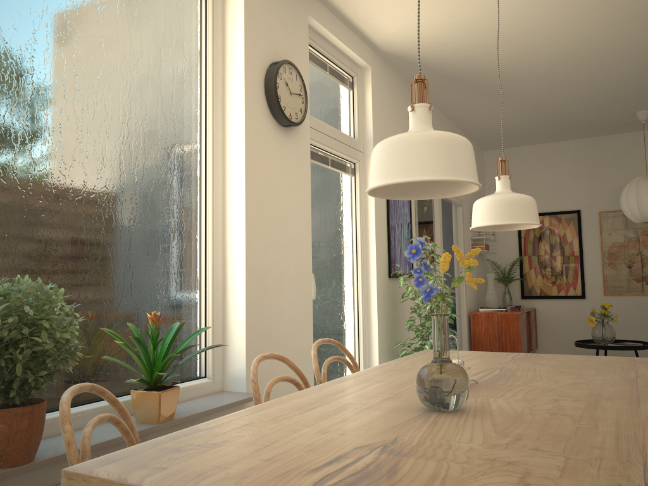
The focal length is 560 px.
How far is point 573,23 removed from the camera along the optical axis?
4045 millimetres

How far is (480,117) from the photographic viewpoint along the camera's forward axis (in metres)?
6.26

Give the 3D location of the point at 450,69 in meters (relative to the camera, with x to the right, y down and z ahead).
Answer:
(1.09, -1.47, 4.85)

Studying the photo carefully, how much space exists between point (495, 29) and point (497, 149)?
3.81 meters

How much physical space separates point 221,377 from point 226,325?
0.26 m

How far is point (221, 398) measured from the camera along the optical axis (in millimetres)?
2593

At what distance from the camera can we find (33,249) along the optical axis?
1.99 meters

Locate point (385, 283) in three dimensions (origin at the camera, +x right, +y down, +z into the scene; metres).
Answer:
(0.48, 0.35, 4.40)

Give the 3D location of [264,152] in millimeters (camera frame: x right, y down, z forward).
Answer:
(-320, -460, 2999)

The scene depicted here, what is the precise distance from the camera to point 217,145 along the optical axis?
2876mm

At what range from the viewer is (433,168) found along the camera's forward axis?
1.02 metres

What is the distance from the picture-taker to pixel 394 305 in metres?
4.53

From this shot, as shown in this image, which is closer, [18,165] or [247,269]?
[18,165]

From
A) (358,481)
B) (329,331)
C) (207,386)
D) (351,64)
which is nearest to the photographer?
(358,481)

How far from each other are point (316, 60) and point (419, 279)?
2.91 metres

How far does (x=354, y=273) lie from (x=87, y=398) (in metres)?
2.34

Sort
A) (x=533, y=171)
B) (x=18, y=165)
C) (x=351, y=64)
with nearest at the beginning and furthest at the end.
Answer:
(x=18, y=165)
(x=351, y=64)
(x=533, y=171)

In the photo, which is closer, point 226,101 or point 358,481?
point 358,481

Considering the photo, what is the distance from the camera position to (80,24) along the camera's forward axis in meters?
2.22

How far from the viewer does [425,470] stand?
838 millimetres

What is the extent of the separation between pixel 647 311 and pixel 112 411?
659 cm

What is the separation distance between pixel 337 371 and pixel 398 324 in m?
0.92
